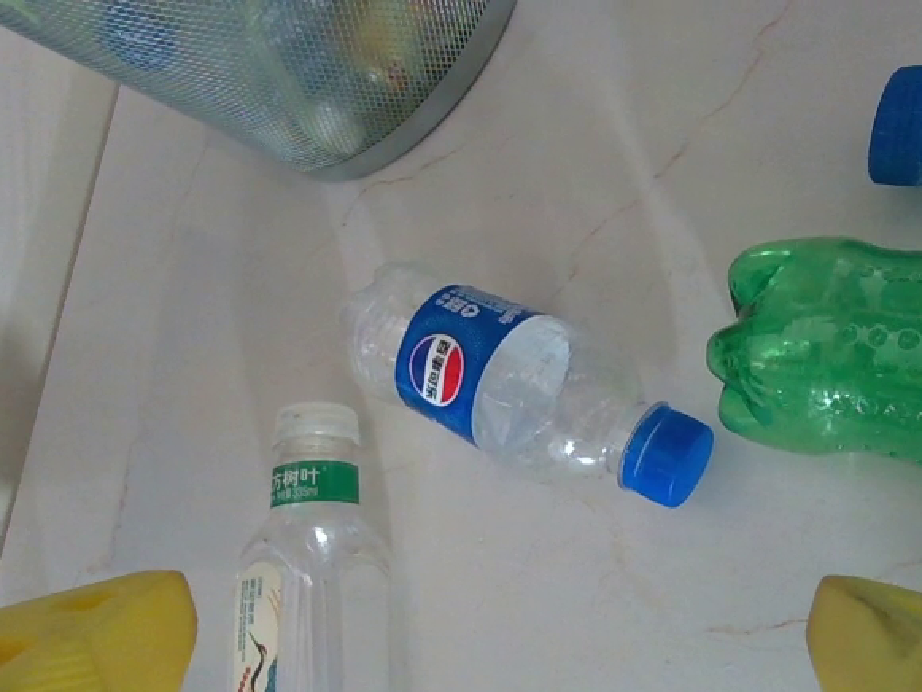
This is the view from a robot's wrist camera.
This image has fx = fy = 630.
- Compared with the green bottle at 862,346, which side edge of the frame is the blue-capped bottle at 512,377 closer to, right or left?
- left
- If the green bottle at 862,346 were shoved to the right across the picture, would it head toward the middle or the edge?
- the edge
